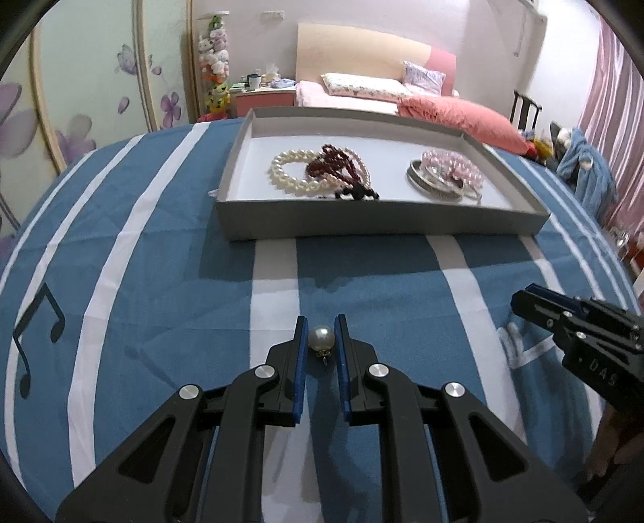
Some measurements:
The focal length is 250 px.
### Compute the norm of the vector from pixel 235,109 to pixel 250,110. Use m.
1.801

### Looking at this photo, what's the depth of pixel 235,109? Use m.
1.620

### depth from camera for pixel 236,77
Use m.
1.555

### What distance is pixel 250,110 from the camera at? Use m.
0.256

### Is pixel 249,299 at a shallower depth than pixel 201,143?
Yep

